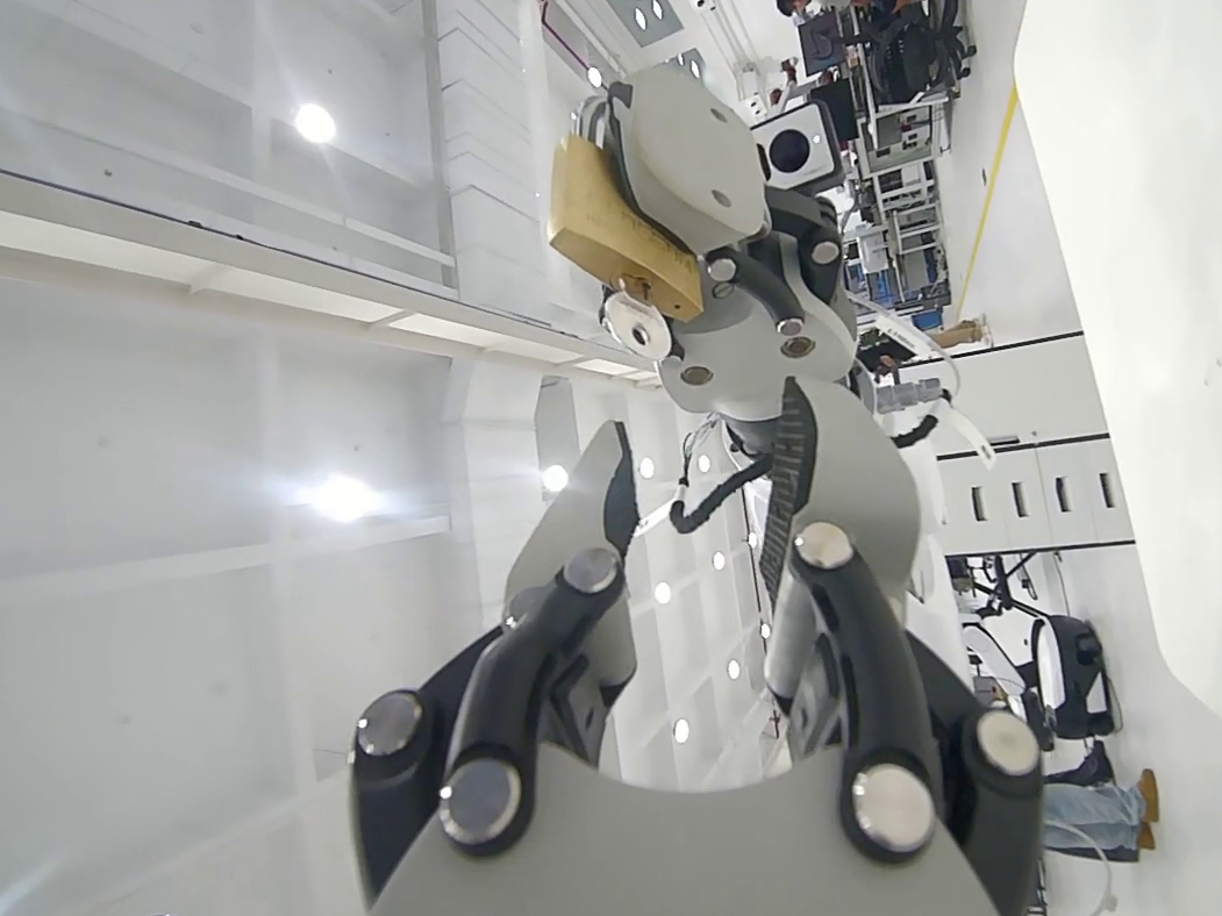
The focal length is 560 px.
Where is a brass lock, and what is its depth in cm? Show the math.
Position in the image: (617, 222)
Edges: (552, 169), (681, 319)
Size in the image = √((681 - 552)² + (319 - 169)²) = 198 px
Actual size ≈ 6.9 cm
Distance from the camera = focal length × actual size / size in the image = 560 × 6.9 / 198 = 19.5 cm
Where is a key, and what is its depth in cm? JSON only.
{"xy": [641, 334], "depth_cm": 20.7}
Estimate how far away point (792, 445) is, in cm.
13.6
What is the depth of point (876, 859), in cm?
6.2
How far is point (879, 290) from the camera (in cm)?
663.3
